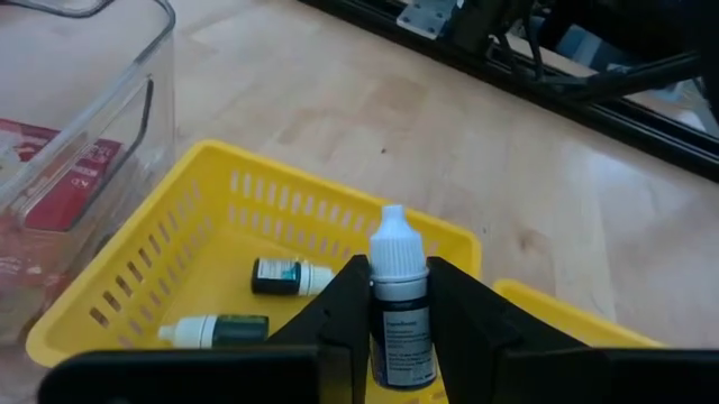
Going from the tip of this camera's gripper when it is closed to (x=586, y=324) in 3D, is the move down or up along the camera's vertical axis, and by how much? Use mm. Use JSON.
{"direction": "down", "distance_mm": 39}

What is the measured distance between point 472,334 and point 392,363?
0.102 ft

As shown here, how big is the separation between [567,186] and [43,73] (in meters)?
0.44

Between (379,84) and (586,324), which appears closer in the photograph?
(586,324)

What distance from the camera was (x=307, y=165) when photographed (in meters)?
0.27

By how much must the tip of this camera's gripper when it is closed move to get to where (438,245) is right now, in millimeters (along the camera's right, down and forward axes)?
(30, 2, 82)

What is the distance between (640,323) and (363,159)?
23.3 centimetres

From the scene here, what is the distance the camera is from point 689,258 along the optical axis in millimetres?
316

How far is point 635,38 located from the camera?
22.25 inches

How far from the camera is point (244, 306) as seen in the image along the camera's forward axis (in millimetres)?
191

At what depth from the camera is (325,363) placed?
0.127 ft

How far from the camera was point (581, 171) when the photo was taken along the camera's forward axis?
36.1 centimetres

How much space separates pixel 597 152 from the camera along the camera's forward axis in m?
0.39

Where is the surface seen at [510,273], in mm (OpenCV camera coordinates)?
(104, 48, 255)

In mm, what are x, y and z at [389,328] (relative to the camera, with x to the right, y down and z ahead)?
(7, 31, 92)

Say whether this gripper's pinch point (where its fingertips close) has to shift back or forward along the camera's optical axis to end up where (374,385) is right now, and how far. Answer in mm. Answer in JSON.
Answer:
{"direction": "forward", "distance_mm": 71}

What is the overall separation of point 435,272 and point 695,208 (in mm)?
429

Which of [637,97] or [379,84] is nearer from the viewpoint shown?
[379,84]

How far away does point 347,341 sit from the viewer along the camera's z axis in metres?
0.06

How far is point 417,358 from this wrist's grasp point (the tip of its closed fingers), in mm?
27

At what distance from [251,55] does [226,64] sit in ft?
0.10

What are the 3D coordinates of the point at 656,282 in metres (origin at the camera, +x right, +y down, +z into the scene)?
(0.234, 0.061, 0.287)

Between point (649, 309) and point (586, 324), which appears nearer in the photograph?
point (586, 324)

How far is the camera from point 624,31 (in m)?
0.57

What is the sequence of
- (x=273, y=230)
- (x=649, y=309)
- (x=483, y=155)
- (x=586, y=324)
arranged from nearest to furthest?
1. (x=586, y=324)
2. (x=273, y=230)
3. (x=649, y=309)
4. (x=483, y=155)

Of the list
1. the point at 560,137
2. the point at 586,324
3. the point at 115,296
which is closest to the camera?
the point at 115,296

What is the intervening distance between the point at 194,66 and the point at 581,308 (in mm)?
357
